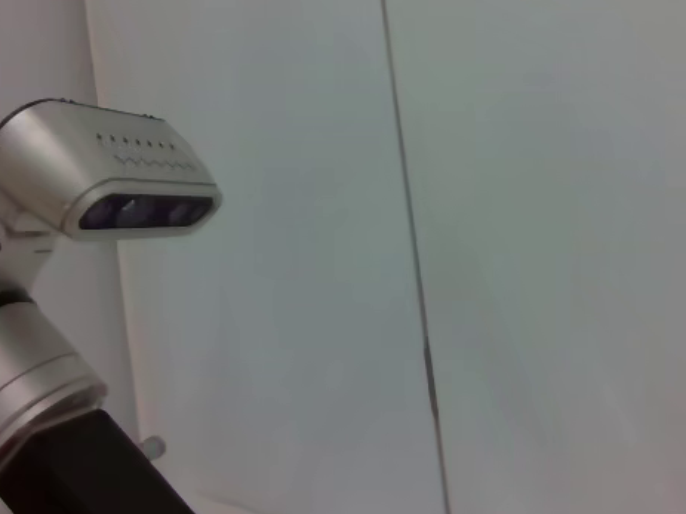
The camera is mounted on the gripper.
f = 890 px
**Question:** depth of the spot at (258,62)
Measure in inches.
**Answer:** 25.3 in

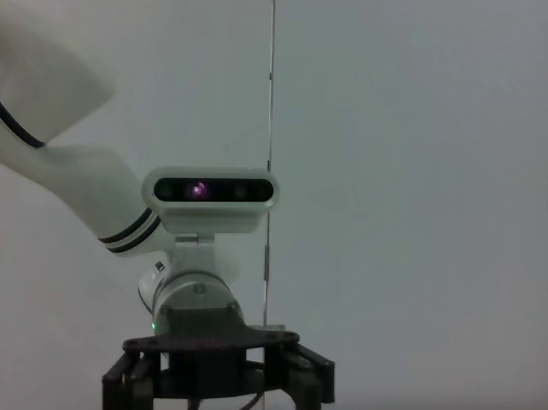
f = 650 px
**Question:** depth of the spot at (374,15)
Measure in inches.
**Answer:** 28.9 in

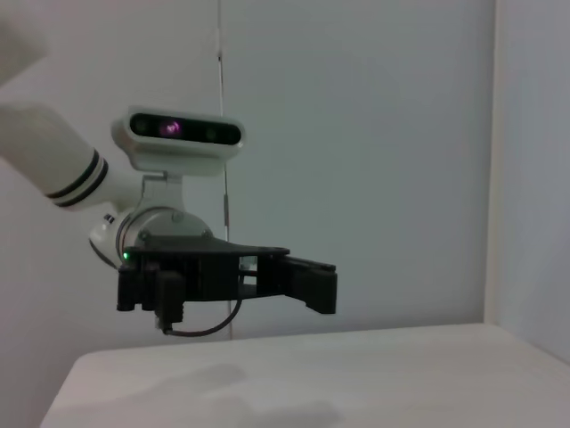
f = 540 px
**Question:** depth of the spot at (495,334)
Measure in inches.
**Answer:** 28.6 in

